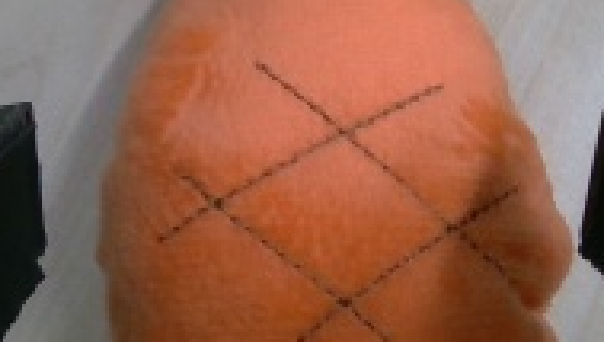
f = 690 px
If you measured from the camera, would the surface at x=535, y=81 or the toy near x=343, y=244 be closer?
Answer: The toy near x=343, y=244.
Tell me how much more distant the surface at x=71, y=318 is than the surface at x=426, y=62. Use centimetres.
Answer: 3.9 cm more distance.
Could you work out the distance between the surface at x=71, y=318 and the toy near x=343, y=244 in centimetres?
Answer: Straight line: 6.9 cm.
Do you think the surface at x=222, y=39 or the surface at x=151, y=11 is closer to the camera?
Answer: It's the surface at x=222, y=39.
closer to camera: the surface at x=564, y=30 or the surface at x=458, y=129?
Answer: The surface at x=458, y=129 is the nearer one.
What distance is there between the surface at x=426, y=62 and the surface at x=222, y=39 in centimetres?
Answer: About 3.2 cm apart.
Q: distance between the surface at x=535, y=81 and the surface at x=564, y=30 in centimetres?
Answer: Close to 1.5 cm.
